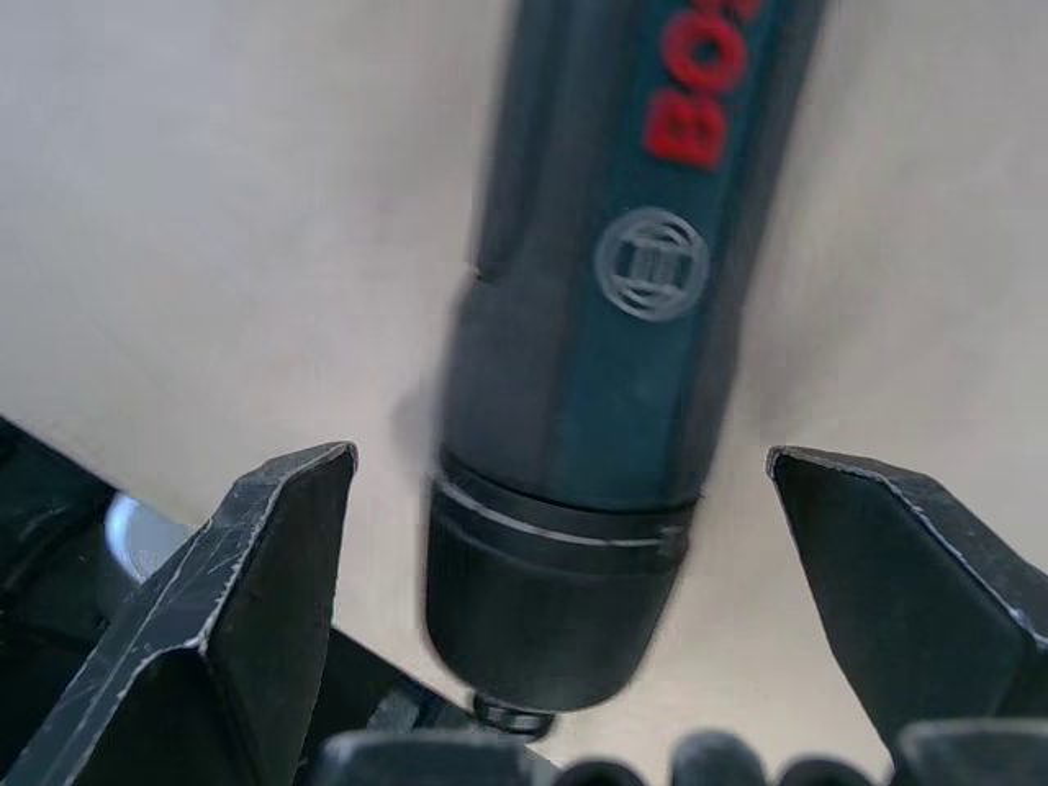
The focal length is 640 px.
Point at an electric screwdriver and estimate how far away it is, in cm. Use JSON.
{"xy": [649, 107], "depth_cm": 6.7}
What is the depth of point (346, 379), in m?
0.110
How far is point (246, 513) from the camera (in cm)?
7.1
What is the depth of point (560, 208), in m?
0.073
